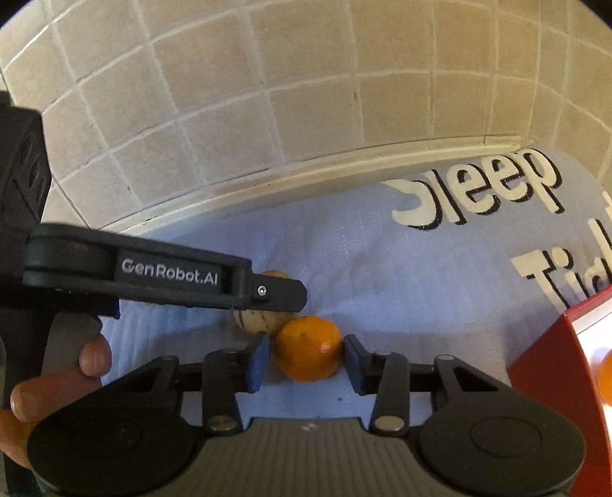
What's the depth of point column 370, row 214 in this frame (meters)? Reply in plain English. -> From where the picture was taken, point column 370, row 214 is about 0.224 meters away.
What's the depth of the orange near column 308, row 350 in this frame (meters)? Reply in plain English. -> From where the picture was taken, the orange near column 308, row 350 is about 0.150 meters away.
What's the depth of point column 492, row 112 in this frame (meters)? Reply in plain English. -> From where the picture was taken, point column 492, row 112 is about 0.220 meters away.
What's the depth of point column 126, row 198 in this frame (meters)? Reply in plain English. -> From where the picture was taken, point column 126, row 198 is about 0.236 meters away.
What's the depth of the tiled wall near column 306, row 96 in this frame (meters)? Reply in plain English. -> From where the picture was taken, the tiled wall near column 306, row 96 is about 0.200 meters away.
